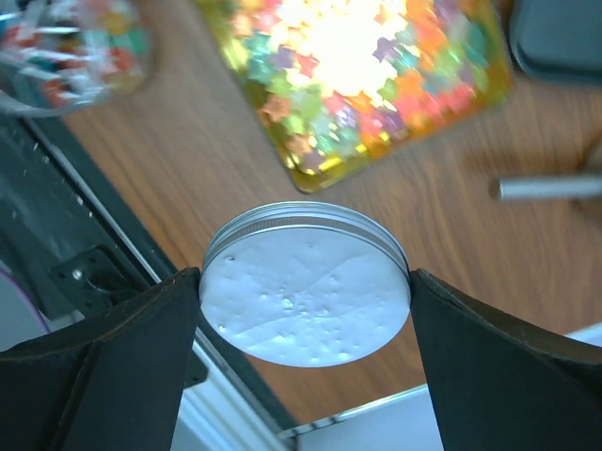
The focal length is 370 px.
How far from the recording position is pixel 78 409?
0.232 feet

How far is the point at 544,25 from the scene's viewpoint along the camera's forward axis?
283 mm

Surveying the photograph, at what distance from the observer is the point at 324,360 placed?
15.7cm

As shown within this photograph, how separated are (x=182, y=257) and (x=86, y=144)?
13.5 cm

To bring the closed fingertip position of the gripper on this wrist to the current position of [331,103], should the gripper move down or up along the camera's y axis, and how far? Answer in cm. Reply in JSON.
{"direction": "up", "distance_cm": 12.2}

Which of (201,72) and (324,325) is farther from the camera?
(201,72)

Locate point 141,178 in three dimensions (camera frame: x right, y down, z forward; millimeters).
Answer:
(-153, -49, 337)

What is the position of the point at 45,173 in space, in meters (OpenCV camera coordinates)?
(-0.238, -0.053, 0.331)

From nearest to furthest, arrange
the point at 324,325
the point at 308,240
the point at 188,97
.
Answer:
the point at 308,240, the point at 324,325, the point at 188,97

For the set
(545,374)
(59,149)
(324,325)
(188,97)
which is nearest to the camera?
(545,374)

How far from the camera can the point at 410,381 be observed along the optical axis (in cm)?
45.8

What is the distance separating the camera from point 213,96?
306 mm

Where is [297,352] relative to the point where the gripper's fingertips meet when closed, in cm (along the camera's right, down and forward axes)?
(-0.3, 3.3, 0.6)

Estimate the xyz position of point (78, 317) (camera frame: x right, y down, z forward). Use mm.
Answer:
(-247, 92, 393)

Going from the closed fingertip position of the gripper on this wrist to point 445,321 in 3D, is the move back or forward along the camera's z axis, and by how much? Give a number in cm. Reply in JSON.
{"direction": "back", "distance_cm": 4.2}

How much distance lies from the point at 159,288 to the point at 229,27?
0.768 feet

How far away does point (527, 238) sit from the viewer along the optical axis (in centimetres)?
36.8

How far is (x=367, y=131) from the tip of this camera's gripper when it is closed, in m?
0.20

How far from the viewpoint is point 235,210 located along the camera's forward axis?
35.3cm

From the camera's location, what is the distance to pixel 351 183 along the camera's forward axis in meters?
0.34

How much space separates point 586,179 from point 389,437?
1.242ft

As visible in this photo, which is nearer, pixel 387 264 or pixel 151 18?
pixel 387 264

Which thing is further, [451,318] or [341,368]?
[341,368]

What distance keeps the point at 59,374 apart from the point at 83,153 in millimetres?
326

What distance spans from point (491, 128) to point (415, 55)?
96 millimetres

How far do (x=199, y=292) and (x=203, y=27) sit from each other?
23.4 cm

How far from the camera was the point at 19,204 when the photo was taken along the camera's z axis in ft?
1.12
